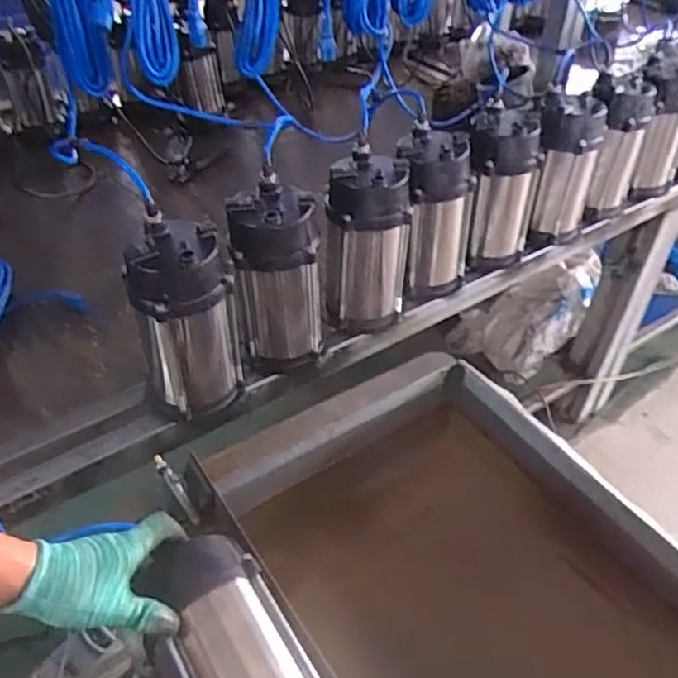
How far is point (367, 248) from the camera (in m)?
0.95
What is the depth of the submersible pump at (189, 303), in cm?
85.9
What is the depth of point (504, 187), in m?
1.10
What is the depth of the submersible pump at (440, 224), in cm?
108.5
